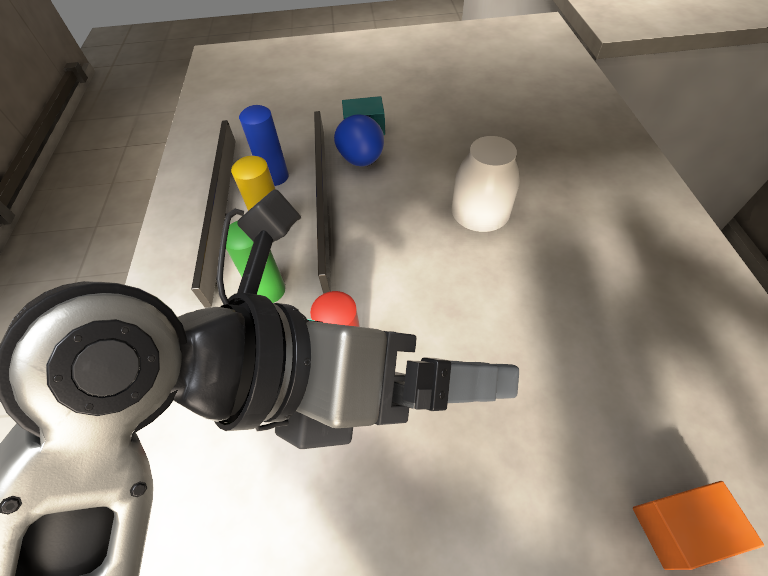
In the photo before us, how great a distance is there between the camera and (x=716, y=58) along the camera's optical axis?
3.774 ft

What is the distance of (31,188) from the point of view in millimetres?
2153

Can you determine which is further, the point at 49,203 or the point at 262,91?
the point at 49,203

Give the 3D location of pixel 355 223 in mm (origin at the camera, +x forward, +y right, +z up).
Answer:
(723, -49, 110)

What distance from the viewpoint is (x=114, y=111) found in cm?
254.0

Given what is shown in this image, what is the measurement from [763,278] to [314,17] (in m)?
3.164

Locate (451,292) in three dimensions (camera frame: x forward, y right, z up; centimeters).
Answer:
(63.6, 10.2, -0.7)

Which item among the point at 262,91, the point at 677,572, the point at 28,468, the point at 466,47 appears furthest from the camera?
the point at 466,47

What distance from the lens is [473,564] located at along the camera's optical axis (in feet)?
1.458

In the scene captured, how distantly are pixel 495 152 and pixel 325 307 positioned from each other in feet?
1.161

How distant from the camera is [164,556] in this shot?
0.459 m

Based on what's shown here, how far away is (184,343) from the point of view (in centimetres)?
17.9

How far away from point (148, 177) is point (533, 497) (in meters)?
2.350

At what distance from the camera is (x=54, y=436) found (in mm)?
149

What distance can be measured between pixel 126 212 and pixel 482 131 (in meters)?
1.884

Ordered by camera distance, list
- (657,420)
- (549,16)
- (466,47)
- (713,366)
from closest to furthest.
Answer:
(657,420)
(713,366)
(466,47)
(549,16)

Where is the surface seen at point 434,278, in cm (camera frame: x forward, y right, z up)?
(65.2, 7.8, 1.5)

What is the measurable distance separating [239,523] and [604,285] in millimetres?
583

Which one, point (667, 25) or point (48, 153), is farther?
point (48, 153)

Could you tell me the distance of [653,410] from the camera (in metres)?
0.527

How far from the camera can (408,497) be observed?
482mm

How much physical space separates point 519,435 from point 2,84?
2.868m

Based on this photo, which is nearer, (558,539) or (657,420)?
(558,539)
